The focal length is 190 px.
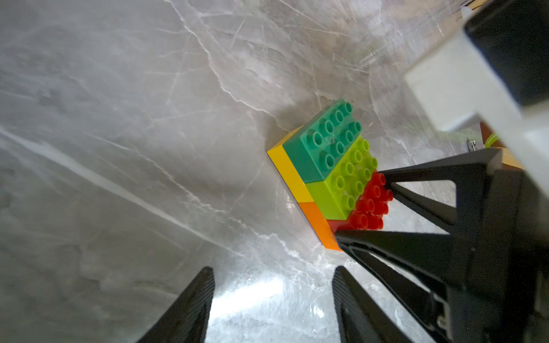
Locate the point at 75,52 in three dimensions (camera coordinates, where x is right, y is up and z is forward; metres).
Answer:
(-0.104, 0.057, 0.101)

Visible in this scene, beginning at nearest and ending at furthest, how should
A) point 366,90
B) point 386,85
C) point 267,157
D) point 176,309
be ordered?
point 176,309 → point 267,157 → point 366,90 → point 386,85

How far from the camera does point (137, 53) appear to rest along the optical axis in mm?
115

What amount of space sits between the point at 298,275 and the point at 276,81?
0.153 metres

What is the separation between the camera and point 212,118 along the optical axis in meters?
0.134

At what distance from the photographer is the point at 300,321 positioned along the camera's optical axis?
152 mm

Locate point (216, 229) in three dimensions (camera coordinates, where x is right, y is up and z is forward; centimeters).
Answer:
(-3.7, -3.7, 12.7)

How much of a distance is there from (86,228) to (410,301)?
18.2 cm

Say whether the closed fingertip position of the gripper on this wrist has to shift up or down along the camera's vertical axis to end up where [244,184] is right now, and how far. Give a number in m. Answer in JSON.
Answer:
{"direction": "up", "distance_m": 0.040}

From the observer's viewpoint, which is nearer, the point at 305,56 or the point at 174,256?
the point at 174,256

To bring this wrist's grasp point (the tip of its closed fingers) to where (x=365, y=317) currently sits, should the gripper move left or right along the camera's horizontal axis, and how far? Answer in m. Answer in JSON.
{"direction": "right", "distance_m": 0.031}

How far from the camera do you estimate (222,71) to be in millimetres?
142

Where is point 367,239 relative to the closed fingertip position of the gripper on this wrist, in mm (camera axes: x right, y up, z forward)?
(58, 10, 23)

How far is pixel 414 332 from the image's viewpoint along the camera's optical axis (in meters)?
0.232

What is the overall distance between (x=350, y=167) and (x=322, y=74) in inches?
4.26

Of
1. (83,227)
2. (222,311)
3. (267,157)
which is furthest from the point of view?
(267,157)

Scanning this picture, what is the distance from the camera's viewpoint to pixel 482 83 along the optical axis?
0.057 meters

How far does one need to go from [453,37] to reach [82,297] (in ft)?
0.577

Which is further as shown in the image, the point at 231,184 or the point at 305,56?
the point at 305,56

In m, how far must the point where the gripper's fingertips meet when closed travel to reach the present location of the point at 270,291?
0.058

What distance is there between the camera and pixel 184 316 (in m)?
0.066

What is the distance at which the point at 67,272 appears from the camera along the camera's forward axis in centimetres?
9.0

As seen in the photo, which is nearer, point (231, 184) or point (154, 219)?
point (154, 219)

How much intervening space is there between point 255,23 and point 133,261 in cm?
18.2

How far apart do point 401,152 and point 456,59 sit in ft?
0.783

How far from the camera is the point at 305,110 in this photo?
0.593ft

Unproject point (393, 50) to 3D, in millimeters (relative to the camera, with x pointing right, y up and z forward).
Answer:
(179, 167, 287)
